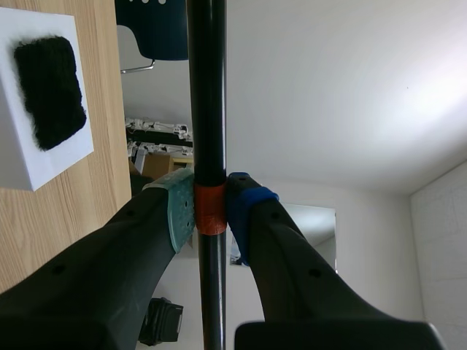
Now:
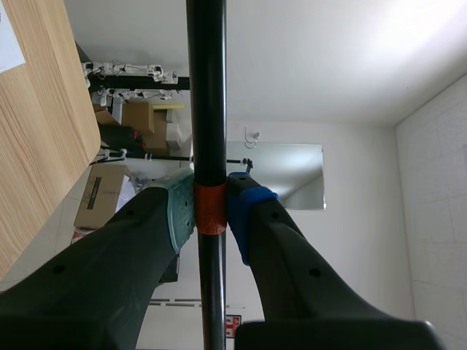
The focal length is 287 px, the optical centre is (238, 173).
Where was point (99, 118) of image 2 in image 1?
hidden
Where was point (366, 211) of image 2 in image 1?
[380, 281]
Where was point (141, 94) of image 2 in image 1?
[164, 148]
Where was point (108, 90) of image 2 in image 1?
[135, 142]
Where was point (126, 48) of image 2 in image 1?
[157, 107]
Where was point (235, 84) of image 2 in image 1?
[253, 145]
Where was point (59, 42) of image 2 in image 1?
[113, 121]
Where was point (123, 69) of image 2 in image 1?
[152, 126]
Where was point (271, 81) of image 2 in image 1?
[288, 145]
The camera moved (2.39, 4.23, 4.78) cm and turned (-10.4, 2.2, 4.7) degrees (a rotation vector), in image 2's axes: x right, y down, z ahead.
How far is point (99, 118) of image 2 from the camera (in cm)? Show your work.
Match in image 1: hidden, so can't triangulate
Depth by eye ≈ 219.8 cm
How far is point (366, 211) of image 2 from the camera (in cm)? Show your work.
Match in image 1: (380, 281)
Lens distortion: small
With the camera's turn undone = (380, 281) rotated by (10.4, -2.2, -4.7) degrees = (366, 213)
Shift in y = 213 - 211 = 2 px, too small to triangulate
Depth by eye ≈ 272.9 cm
